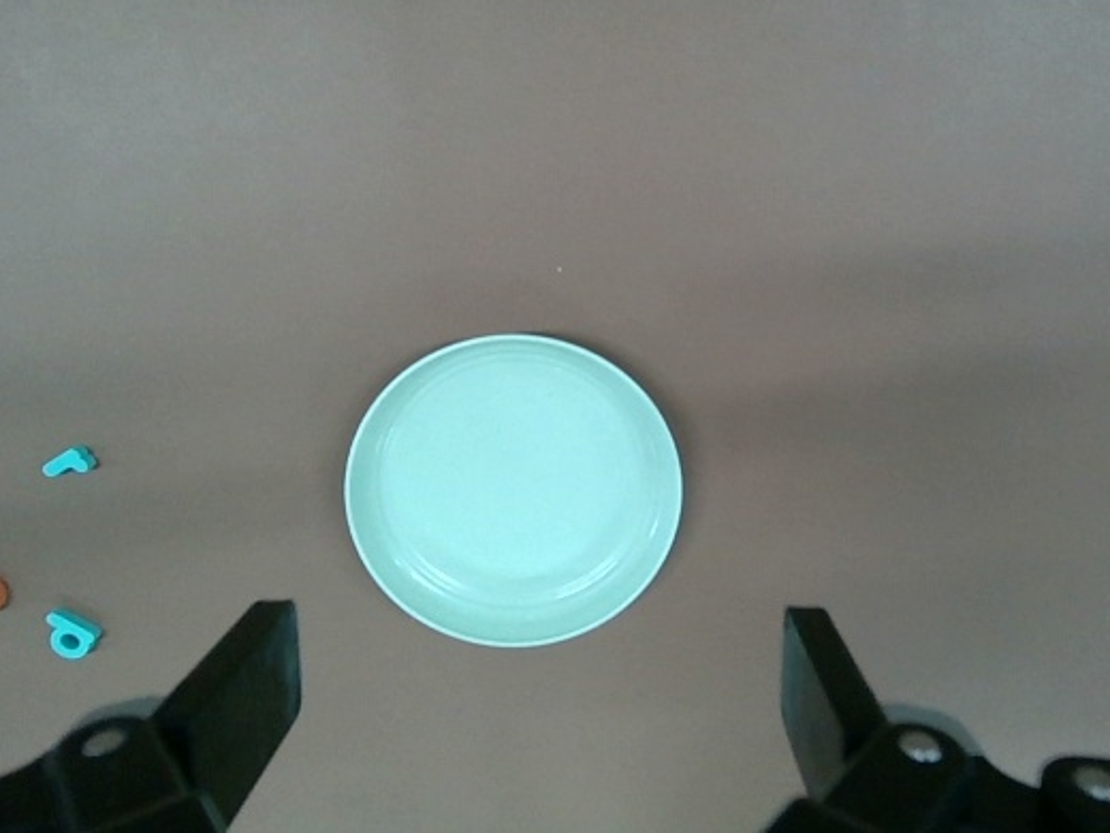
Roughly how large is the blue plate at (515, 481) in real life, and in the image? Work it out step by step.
Real span ≈ 19.7 cm
Edges: (346, 491), (679, 491)
Apparent span = 679 - 346 = 333 px
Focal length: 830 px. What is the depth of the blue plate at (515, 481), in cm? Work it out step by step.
Depth = focal length * real span / apparent span = 830 * 19.7 / 333 = 49.1 cm
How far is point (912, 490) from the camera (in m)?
0.52
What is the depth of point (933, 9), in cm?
46.0
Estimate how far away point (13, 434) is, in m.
0.49
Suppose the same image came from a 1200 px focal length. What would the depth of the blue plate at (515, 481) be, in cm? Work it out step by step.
Depth = focal length * real span / apparent span = 1200 * 19.7 / 333 = 71.0 cm
